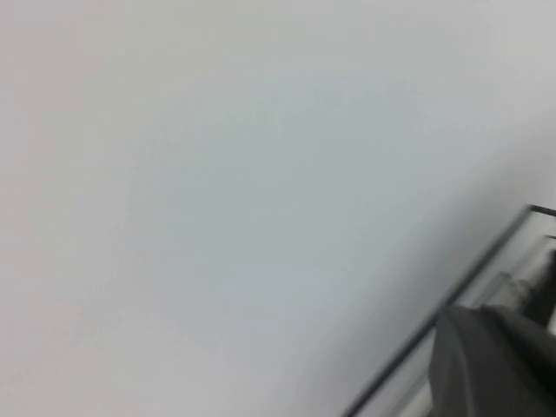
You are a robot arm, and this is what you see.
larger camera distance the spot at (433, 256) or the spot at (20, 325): spot at (433, 256)
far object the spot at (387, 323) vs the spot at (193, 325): spot at (387, 323)
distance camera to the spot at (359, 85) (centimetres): 47.0
